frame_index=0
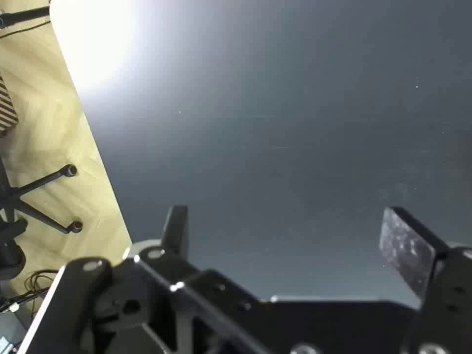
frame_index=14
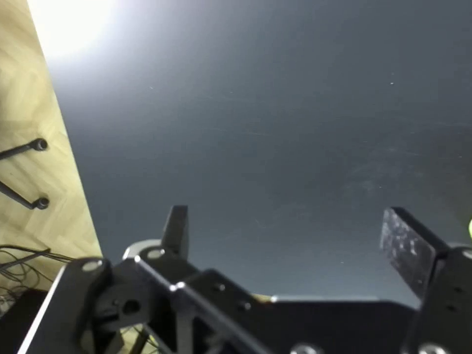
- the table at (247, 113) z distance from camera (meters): 0.60
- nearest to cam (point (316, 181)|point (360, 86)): point (360, 86)
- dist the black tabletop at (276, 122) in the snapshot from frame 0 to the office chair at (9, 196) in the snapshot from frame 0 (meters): 1.66
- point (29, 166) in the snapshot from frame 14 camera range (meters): 1.85
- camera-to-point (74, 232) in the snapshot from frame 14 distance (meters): 2.03
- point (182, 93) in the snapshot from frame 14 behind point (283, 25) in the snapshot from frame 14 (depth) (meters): 0.09
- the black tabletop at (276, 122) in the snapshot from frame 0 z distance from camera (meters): 0.62
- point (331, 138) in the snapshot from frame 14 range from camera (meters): 0.59
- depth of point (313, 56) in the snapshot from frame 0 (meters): 0.55
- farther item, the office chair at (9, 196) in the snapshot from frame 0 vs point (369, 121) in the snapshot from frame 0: office chair at (9, 196) in the snapshot from frame 0
